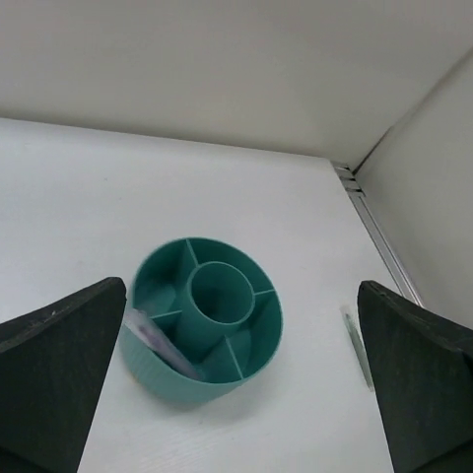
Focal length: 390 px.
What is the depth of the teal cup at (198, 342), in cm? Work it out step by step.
Real size ≈ 15.7 cm
Edges: (185, 402), (220, 242)
Size in pixels = √((220 − 185)² + (402 − 242)²) = 164 px
Depth = focal length × real size ÷ size in pixels = 390 × 15.7 ÷ 164 = 37.3 cm
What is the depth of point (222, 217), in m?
0.546
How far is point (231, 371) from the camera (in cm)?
33.4
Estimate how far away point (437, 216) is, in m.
0.698
